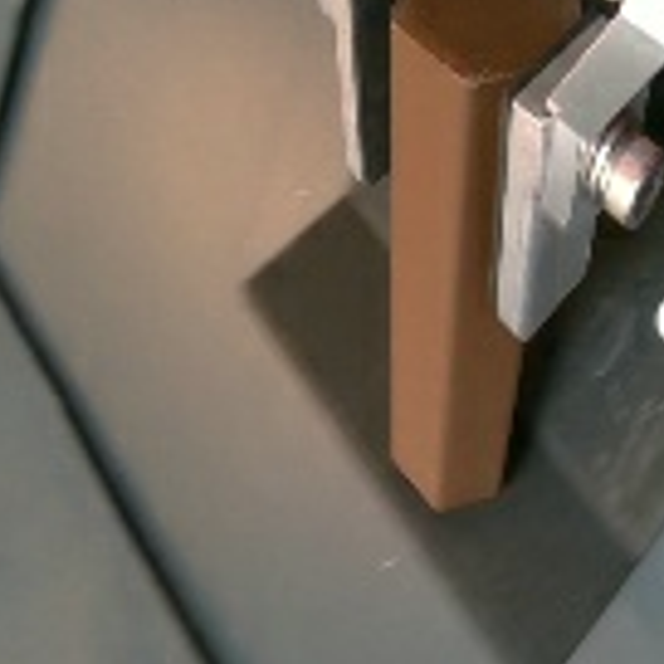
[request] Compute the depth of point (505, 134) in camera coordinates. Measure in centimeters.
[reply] 12.4 cm
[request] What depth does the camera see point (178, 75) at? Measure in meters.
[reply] 0.294 m
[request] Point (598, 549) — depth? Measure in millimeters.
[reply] 193 mm
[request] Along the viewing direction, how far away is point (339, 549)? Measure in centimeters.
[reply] 26.3 cm
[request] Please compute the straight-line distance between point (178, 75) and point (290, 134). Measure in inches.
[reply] 2.3 in
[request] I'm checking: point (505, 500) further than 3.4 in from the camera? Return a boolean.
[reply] true
